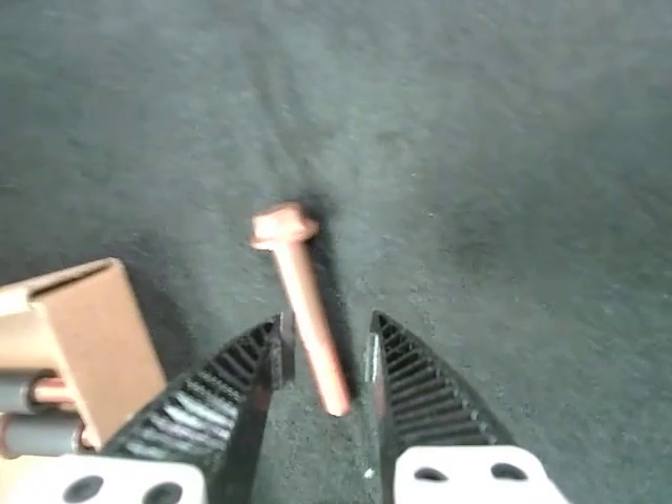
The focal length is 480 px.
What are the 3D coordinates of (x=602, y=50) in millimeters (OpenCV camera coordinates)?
(67, -47, 116)

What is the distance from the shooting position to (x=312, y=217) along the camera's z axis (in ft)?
0.484

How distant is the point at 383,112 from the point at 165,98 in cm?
6.6

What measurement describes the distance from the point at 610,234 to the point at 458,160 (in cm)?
4.6

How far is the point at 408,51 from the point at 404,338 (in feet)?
0.242

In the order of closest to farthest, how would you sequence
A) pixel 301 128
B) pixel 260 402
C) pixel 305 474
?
pixel 260 402 → pixel 301 128 → pixel 305 474

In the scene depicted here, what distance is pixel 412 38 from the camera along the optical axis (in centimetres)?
12.4

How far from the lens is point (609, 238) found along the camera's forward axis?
131 mm

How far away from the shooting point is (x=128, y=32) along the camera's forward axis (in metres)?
0.140

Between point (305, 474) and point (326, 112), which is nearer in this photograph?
point (326, 112)

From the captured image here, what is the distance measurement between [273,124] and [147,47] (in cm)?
4.3

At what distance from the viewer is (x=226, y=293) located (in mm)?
164

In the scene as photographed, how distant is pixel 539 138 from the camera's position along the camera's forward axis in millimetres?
126

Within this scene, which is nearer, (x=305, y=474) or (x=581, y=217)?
(x=581, y=217)

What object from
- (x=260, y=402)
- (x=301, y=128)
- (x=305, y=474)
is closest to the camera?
(x=260, y=402)

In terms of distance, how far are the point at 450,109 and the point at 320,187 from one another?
0.140 feet

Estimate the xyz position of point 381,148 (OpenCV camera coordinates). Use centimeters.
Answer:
(1.6, -2.7, 13.5)

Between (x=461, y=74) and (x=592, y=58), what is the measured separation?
3.1 centimetres

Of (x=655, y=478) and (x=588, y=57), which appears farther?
(x=655, y=478)

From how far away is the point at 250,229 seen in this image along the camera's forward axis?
15.3 cm

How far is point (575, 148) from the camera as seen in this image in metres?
0.125

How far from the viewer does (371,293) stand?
0.498ft

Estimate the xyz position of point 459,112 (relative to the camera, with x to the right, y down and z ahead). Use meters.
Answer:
(0.036, -0.035, 0.128)
